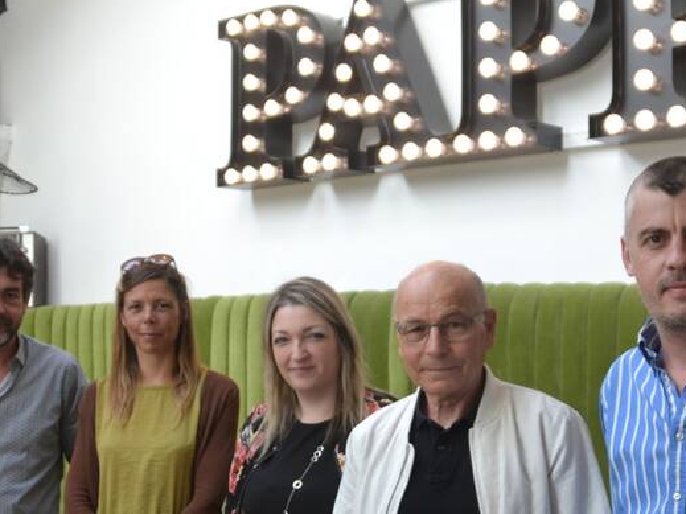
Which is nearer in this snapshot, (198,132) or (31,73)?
(198,132)

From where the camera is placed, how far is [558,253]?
525 cm

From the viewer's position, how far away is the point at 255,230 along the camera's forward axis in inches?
267

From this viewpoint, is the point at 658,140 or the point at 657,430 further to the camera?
the point at 658,140

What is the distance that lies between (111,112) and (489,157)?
3.29 meters

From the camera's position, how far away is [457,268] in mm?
2423

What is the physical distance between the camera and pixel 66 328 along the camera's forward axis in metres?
7.56

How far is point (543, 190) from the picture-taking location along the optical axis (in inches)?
210

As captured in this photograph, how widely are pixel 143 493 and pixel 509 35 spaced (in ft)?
9.84

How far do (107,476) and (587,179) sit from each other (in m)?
2.74

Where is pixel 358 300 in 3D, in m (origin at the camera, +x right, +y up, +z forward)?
(0.08, -0.21, 5.75)

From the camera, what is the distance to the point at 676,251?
1.88 meters

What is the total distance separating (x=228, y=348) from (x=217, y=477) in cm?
333

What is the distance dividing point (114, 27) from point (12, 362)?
4729mm

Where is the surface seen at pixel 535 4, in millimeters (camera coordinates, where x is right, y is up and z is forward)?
(871, 1139, 5328)

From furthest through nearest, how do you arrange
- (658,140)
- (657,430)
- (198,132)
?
(198,132) > (658,140) > (657,430)

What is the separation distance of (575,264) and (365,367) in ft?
7.84

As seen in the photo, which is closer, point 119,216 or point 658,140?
point 658,140

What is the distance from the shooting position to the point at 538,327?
4908 millimetres

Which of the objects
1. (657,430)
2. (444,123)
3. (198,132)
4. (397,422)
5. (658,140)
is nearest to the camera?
(657,430)

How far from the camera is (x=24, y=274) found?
143 inches

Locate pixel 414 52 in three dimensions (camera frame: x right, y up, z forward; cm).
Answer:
(35, 102, 587)

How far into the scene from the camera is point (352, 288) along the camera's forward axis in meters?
6.18
